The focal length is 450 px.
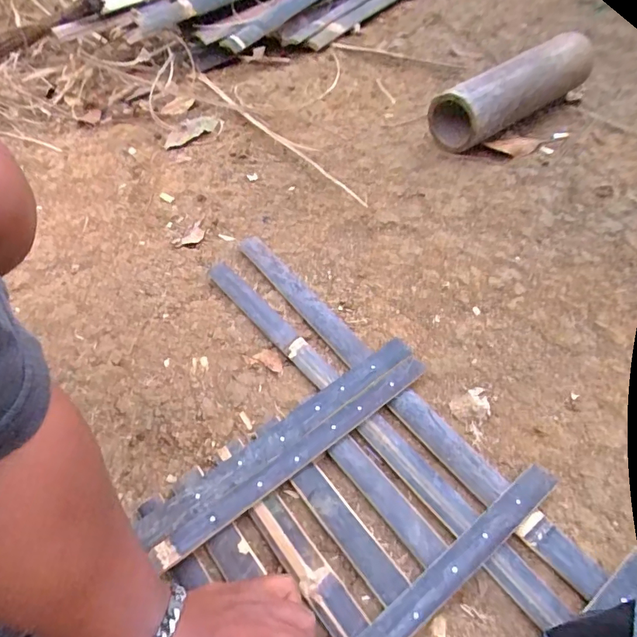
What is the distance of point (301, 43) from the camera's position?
3.206 feet

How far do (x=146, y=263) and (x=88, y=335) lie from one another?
13.2 centimetres

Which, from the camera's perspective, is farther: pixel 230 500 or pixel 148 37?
pixel 148 37

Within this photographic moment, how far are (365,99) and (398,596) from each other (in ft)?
2.681

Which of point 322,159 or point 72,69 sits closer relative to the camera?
point 322,159

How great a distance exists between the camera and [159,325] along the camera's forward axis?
554 millimetres

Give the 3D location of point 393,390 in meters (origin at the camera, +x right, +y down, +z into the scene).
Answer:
(0.078, 0.075, 0.464)

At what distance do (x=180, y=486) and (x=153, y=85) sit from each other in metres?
0.831

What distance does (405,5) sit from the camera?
1.020 metres

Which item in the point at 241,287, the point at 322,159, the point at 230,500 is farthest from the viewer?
the point at 322,159

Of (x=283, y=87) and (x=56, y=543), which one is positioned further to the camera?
(x=283, y=87)

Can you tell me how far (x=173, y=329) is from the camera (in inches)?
21.64

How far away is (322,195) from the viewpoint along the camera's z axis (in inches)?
27.18

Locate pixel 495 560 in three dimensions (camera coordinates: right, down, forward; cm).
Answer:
(14.6, 19.9, 37.0)

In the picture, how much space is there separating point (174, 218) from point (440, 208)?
401 millimetres

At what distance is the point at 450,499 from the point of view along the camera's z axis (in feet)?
1.321

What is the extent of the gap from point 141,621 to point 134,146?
76.7 cm

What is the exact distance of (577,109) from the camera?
0.769 m

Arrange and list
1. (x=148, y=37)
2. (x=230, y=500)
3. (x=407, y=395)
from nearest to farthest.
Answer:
1. (x=230, y=500)
2. (x=407, y=395)
3. (x=148, y=37)

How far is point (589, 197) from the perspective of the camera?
638mm

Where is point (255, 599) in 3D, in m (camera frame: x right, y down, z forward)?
(-0.047, 0.210, 0.334)

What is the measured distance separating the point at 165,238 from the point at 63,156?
322 mm

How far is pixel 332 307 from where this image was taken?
56.1 cm
